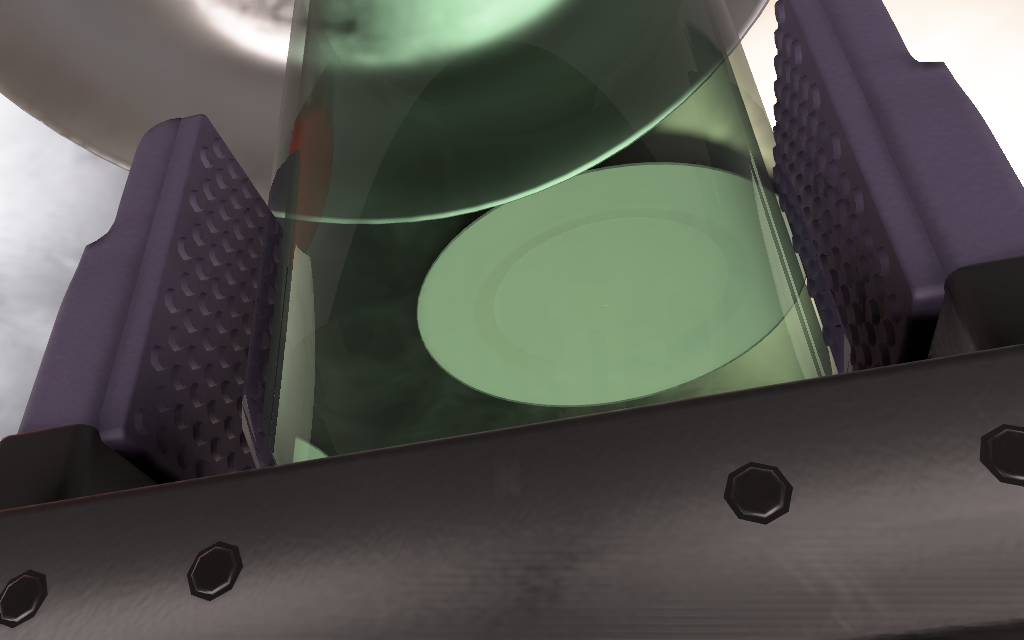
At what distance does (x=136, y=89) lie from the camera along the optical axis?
0.30 m

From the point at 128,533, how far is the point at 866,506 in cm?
5.9

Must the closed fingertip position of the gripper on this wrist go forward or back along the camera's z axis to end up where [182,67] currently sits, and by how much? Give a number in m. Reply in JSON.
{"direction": "forward", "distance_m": 0.183}

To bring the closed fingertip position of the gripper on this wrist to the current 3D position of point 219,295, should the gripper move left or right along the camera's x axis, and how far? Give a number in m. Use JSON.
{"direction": "left", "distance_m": 0.039}

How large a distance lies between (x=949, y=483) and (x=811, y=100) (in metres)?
0.05

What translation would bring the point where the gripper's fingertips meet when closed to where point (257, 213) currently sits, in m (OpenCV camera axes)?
(-0.039, 0.009, 0.002)

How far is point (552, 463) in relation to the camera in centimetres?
6.7

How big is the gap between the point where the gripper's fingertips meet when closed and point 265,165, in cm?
21.4

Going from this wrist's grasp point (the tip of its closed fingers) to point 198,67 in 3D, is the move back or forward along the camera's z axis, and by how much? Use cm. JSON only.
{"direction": "forward", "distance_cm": 18.7}

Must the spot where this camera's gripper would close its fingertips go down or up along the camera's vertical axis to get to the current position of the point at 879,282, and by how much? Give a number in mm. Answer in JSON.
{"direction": "down", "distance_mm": 22}

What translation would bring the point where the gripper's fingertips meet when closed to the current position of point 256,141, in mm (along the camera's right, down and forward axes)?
(-96, -41, 192)

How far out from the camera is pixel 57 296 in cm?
47.8

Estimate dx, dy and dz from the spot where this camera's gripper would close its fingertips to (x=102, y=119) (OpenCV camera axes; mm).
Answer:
(-137, -41, 157)

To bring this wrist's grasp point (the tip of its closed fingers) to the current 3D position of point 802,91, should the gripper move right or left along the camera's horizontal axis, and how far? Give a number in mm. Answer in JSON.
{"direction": "right", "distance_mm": 35}

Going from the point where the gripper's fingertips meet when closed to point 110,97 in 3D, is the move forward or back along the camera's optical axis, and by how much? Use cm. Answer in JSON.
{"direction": "forward", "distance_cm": 16.1}

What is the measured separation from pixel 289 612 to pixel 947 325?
0.06 meters

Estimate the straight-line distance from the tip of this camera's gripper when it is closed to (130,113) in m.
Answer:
0.22

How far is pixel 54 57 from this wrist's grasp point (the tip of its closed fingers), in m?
0.22

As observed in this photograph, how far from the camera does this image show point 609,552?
0.06 m

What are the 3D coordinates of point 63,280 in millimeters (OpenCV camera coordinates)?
(-246, -22, 468)
